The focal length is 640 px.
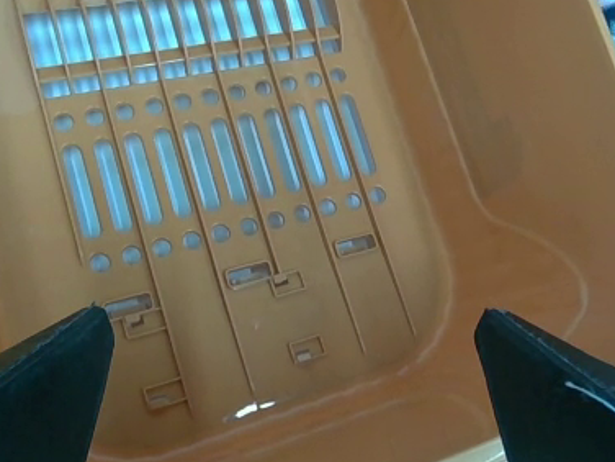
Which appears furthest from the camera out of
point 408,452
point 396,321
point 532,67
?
point 396,321

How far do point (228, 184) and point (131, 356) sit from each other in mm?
104

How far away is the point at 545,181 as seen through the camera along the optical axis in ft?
0.967

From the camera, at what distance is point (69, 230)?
1.047ft

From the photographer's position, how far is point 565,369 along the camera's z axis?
0.342 ft

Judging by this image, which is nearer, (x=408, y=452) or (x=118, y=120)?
(x=408, y=452)

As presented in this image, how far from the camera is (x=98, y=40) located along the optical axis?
0.347 meters

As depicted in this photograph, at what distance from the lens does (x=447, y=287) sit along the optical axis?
0.369 m

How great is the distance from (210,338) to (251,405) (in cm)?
4.0

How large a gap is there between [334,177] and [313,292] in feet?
0.224

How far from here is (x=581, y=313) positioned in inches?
10.49

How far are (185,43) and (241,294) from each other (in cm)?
14.5

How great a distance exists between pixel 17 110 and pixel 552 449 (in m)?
0.304

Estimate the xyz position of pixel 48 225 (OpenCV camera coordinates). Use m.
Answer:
(-0.129, -0.003, 0.316)

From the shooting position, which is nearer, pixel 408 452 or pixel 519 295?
pixel 408 452

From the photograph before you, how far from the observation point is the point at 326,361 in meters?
0.339

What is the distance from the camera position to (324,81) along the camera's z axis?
14.99 inches

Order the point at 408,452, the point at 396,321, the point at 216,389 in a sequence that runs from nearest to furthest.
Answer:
the point at 408,452
the point at 216,389
the point at 396,321

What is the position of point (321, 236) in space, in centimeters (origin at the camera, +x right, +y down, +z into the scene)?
(0.8, 0.3, 35.7)

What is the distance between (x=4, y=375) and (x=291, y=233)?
25.8 centimetres

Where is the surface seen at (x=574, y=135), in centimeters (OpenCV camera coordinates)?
(11.5, -4.1, 27.4)

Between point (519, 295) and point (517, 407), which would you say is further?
point (519, 295)

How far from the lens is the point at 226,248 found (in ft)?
1.115
